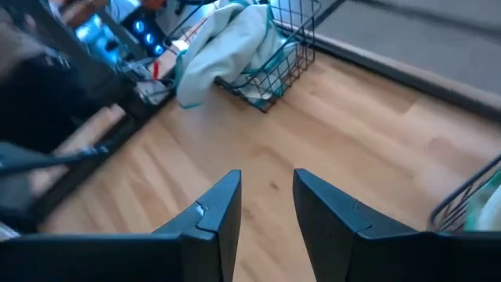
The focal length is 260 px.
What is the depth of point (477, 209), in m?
0.24
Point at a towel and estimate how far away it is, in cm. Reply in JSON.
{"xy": [237, 41], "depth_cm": 45.2}
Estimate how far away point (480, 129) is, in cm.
36.4
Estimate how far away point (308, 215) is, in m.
0.09
